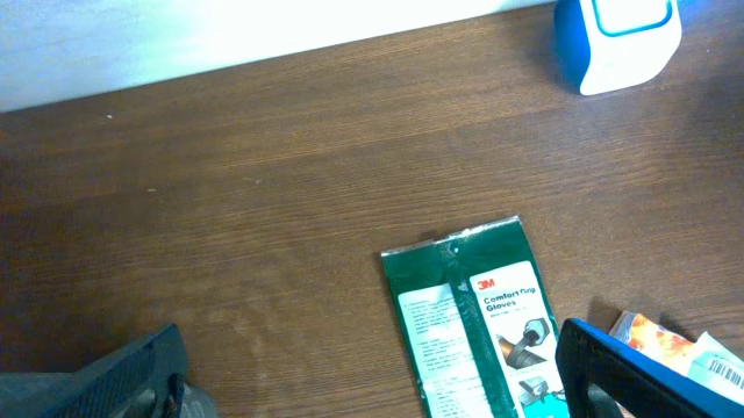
**Question:** Which horizontal and vertical shift centers the end effector on the barcode, in mm? Answer in JSON. Count right and up as positive.
**Answer:** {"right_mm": 283, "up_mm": -177}

**Question:** How far forward until the jaws are level with the barcode, in mm? Answer in JSON.
**Answer:** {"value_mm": 144}

